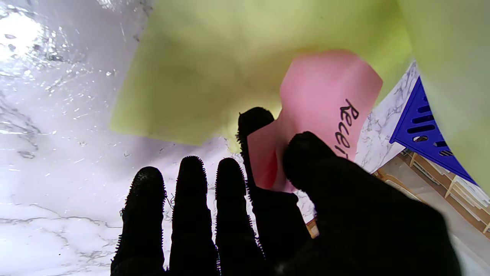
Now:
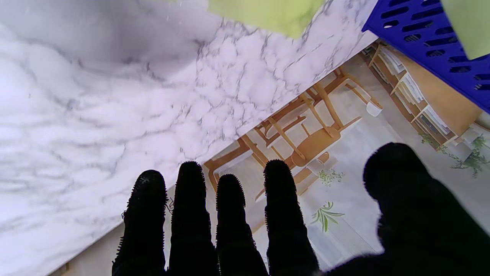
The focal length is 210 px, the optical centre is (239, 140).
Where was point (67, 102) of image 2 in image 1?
[91, 254]
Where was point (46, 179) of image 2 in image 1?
out of view
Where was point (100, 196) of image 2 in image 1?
out of view
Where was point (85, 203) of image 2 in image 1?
out of view
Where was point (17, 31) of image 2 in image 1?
[60, 213]
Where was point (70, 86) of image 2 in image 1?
[95, 241]
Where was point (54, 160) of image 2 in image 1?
out of view
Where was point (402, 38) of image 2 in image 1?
[437, 152]
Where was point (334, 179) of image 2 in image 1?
out of view
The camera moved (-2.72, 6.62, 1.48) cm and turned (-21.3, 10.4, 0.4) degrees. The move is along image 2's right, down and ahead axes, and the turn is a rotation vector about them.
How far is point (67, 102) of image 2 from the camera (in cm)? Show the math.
In image 1: (91, 254)
Lens distortion: small
Corrected for the turn = (91, 254) rotated by (21.3, -10.4, -0.4) degrees = (51, 177)
Parallax in y = 177 − 102 = 75 px
Pixels from centre = 177 − 140 = 37 px
Depth = (focal length × move down − pixels from centre × move ahead) / parallax = (210 × 6.62 − 37 × 1.48) / 75 = (1390.2 − 54.76) / 75 = 1335.44 / 75 = 17.8 cm
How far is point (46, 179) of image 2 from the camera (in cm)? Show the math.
In image 1: out of view, so can't triangulate
Estimated depth ≈ 22.2 cm
